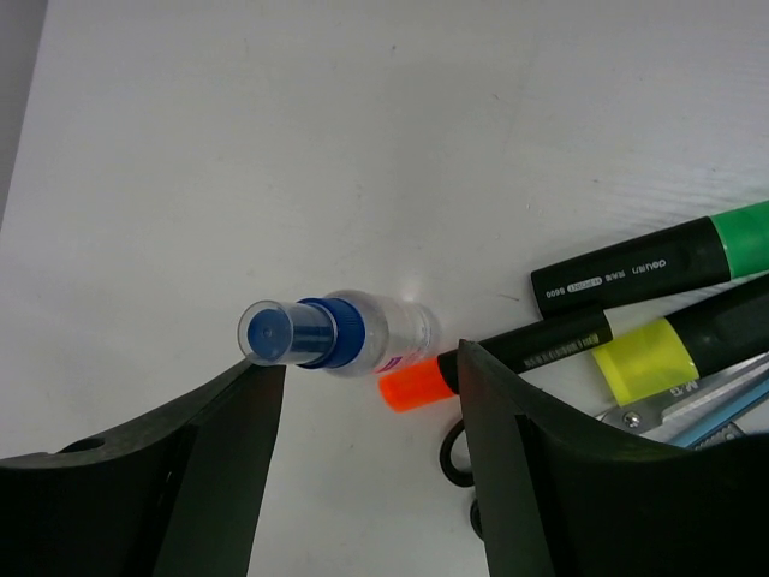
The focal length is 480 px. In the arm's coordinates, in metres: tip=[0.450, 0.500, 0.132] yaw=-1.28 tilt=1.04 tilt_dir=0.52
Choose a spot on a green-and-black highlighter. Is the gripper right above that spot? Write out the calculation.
Green-and-black highlighter: pixel (655, 267)
Where the gripper would land: (370, 353)
Error right in the picture ≈ 0.091 m
Error up in the picture ≈ 0.033 m
Picture right, in the arm's axes = (cos(yaw), sin(yaw)) = (cos(-1.28), sin(-1.28)) = (0.287, -0.958)
Picture up, in the arm's axes = (-sin(yaw), cos(yaw)) = (0.958, 0.287)
Move = error right * picture right + error up * picture up = 0.091 * (0.287, -0.958) + 0.033 * (0.958, 0.287) = (0.058, -0.078) m
Goal = tip + move = (0.450, 0.500) + (0.058, -0.078) = (0.508, 0.422) m
Distance to move = sqrt(0.058^2 + (-0.078)^2) = 0.097 m
Lined up (within 0.02 m)? 0.097 >= 0.02, so no
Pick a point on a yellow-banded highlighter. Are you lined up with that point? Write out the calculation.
Yellow-banded highlighter: pixel (649, 349)
Where the gripper would land: (370, 353)
Error right in the picture ≈ 0.088 m
Error up in the picture ≈ 0.000 m
Picture right, in the arm's axes = (cos(yaw), sin(yaw)) = (cos(-1.28), sin(-1.28)) = (0.287, -0.958)
Picture up, in the arm's axes = (-sin(yaw), cos(yaw)) = (0.958, 0.287)
Move = error right * picture right + error up * picture up = 0.088 * (0.287, -0.958) + 0.000 * (0.958, 0.287) = (0.025, -0.084) m
Goal = tip + move = (0.450, 0.500) + (0.025, -0.084) = (0.475, 0.416) m
Distance to move = sqrt(0.025^2 + (-0.084)^2) = 0.088 m
Lined up (within 0.02 m)? 0.088 >= 0.02, so no
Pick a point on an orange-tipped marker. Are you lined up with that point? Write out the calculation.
Orange-tipped marker: pixel (415, 387)
Where the gripper would land: (370, 353)
Error right in the picture ≈ -0.012 m (measured in the arm's xy plane; from this camera angle, the point appears right of the landing spot)
Error up in the picture ≈ -0.016 m
Picture right, in the arm's axes = (cos(yaw), sin(yaw)) = (cos(-1.28), sin(-1.28)) = (0.287, -0.958)
Picture up, in the arm's axes = (-sin(yaw), cos(yaw)) = (0.958, 0.287)
Move = error right * picture right + error up * picture up = -0.012 * (0.287, -0.958) + (-0.016) * (0.958, 0.287) = (-0.019, 0.007) m
Goal = tip + move = (0.450, 0.500) + (-0.019, 0.007) = (0.431, 0.507) m
Distance to move = sqrt((-0.019)^2 + 0.007^2) = 0.02025 m
Lined up (within 0.02 m)? 0.02025 >= 0.02, so no
